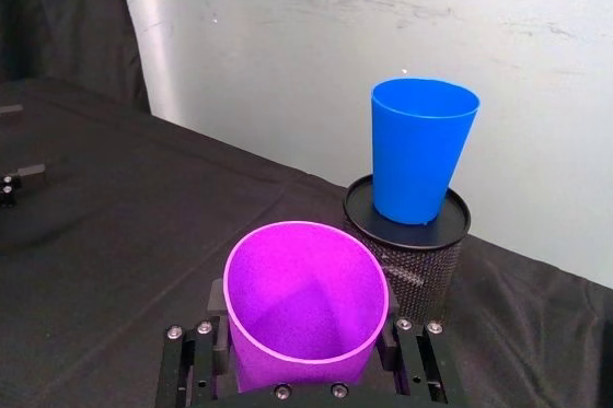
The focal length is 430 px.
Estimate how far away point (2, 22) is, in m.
0.759
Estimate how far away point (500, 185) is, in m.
0.686
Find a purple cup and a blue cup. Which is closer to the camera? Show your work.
Purple cup: pixel (305, 288), depth ≈ 16.6 cm
Blue cup: pixel (421, 117), depth ≈ 23.7 cm
Depths: 16.6 < 23.7
Answer: purple cup
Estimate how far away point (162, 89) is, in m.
1.084
